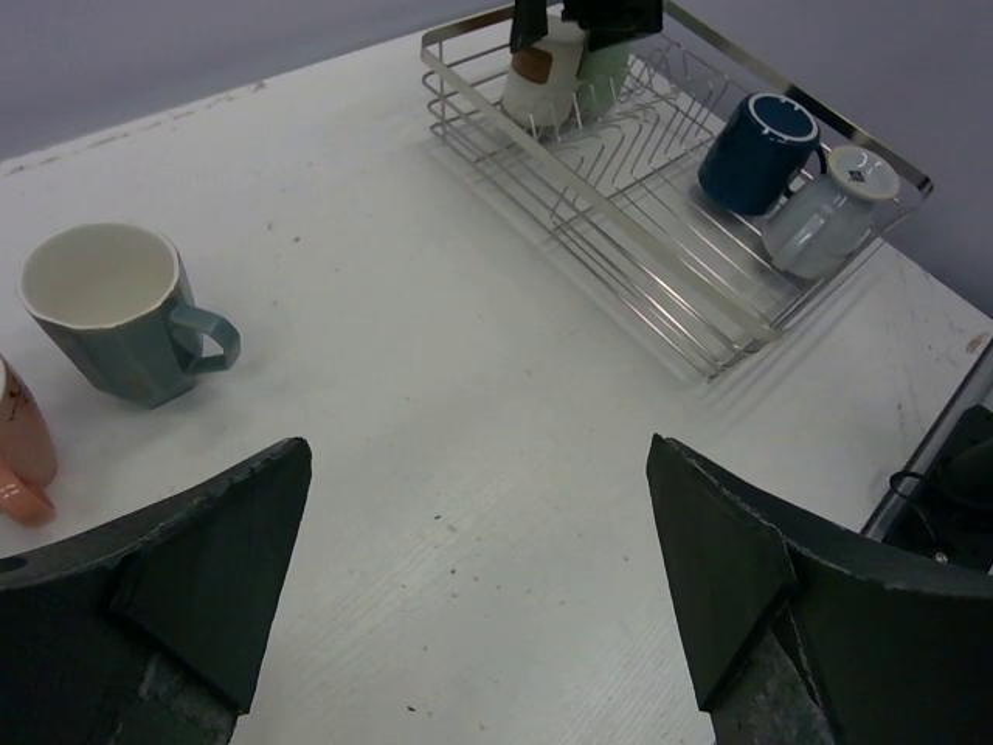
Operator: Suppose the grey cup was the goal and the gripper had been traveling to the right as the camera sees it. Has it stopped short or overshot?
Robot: overshot
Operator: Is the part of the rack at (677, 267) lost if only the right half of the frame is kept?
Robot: no
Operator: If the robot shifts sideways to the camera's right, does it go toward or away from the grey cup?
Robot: away from
